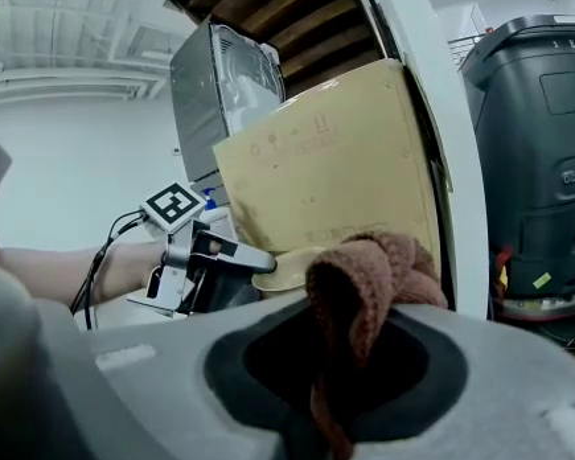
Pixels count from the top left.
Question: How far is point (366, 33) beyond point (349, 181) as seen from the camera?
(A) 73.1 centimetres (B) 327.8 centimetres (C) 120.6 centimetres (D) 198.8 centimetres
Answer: A

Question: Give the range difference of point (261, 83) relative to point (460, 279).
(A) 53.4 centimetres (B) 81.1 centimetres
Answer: A

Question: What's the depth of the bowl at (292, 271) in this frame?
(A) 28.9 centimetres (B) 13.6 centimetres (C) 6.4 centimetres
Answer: A

